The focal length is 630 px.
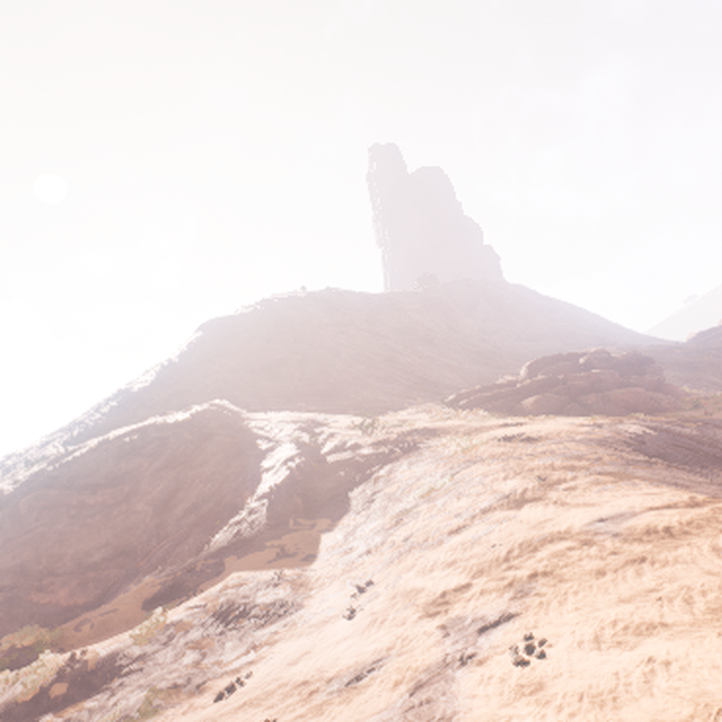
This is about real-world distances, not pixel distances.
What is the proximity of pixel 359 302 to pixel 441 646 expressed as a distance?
52454mm

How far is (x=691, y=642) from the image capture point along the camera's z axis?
7.68 meters

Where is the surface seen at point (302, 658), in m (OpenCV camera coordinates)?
(-1.09, 5.87, 13.13)

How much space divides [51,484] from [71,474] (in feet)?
2.74

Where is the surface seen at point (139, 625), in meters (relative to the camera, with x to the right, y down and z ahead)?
(-5.59, 6.75, 17.39)

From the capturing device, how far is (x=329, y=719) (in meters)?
9.69

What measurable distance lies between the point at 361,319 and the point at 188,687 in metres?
38.8

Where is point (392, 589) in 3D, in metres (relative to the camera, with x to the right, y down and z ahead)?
(0.75, 4.95, 14.07)

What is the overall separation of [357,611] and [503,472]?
19.6 ft

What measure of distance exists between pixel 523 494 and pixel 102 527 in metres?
17.7

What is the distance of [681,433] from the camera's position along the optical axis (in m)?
21.2

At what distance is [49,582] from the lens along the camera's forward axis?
24.8 metres

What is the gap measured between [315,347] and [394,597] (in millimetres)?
31107

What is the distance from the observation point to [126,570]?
2443 centimetres

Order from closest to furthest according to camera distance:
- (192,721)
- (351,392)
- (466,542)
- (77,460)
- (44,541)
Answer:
(192,721), (466,542), (44,541), (77,460), (351,392)

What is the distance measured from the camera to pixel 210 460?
27125 mm

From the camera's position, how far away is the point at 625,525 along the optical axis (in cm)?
1232

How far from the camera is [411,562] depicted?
1498 cm

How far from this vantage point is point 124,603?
20.3m

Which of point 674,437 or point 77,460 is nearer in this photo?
point 674,437

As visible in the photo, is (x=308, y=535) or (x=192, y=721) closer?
(x=192, y=721)

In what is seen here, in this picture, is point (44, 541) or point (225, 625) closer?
point (225, 625)

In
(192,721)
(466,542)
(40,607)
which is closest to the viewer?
(192,721)
